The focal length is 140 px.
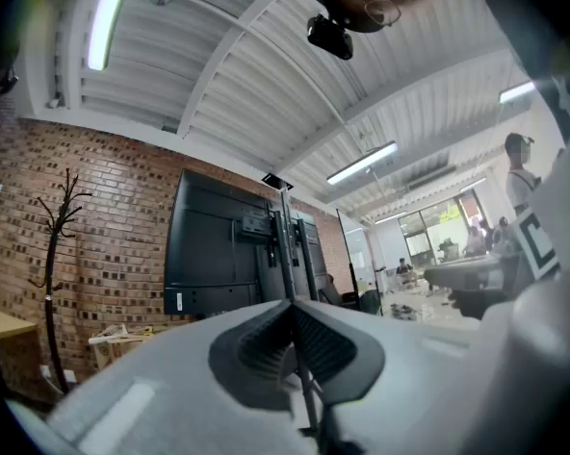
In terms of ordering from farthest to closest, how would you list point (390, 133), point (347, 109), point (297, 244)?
point (390, 133), point (347, 109), point (297, 244)

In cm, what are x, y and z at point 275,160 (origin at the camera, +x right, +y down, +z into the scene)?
(-14.3, -106.9, 218.5)

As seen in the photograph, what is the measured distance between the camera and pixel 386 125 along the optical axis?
5.301ft

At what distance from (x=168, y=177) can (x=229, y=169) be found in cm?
75.2

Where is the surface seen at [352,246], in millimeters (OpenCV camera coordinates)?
(700, 198, 1417)

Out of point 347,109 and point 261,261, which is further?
point 347,109

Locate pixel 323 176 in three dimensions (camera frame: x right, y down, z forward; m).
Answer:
(0.731, -0.985, 2.678)

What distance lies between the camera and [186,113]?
1100mm

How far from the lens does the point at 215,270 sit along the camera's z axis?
55.6 centimetres

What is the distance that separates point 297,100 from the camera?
1.351 m

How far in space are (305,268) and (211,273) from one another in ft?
1.768

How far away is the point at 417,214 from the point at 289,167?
4.389 meters

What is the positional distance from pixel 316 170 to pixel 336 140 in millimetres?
673

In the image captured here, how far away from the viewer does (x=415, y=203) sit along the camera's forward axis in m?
3.725

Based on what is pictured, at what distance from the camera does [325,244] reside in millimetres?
2723

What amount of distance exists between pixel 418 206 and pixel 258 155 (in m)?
4.914

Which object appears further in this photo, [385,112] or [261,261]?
[385,112]

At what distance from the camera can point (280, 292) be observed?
0.714m

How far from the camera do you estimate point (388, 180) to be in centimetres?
286.0

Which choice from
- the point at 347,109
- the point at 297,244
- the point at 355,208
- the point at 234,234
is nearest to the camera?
the point at 234,234

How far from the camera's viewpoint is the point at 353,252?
1.373 meters

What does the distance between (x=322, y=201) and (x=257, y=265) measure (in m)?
2.937

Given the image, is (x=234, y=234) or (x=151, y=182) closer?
(x=234, y=234)
